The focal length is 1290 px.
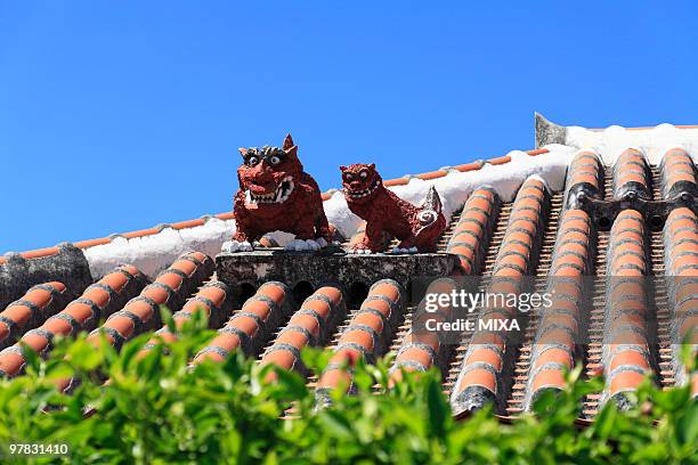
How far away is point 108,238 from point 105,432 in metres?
7.64

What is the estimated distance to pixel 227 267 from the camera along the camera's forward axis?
9844 millimetres

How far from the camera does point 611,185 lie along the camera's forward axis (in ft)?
37.9

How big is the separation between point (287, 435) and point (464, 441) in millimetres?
591

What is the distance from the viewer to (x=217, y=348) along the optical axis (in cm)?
830

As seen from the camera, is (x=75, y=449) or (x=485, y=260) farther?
(x=485, y=260)

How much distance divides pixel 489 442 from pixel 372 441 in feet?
1.05

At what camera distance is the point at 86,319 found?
9602 mm

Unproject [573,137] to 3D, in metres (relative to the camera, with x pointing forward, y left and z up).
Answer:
(12.88, -2.23, 0.95)

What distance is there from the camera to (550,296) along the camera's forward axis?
28.3 ft

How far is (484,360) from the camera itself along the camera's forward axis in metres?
7.54

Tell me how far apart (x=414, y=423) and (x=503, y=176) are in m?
8.71

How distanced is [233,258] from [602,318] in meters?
2.91

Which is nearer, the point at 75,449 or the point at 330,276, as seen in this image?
the point at 75,449

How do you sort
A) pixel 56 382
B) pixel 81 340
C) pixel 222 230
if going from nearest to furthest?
pixel 81 340, pixel 56 382, pixel 222 230

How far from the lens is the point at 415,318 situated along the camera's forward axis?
340 inches

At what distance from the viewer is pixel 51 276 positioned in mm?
10648

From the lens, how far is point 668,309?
830 cm

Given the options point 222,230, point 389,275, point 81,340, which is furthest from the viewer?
point 222,230

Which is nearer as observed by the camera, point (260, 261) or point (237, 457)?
point (237, 457)

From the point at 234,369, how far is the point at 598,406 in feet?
12.0

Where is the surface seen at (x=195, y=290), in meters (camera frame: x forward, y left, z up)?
(10.36, 1.23, -0.46)

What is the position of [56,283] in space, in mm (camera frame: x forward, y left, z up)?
(10539, 2381, -413)
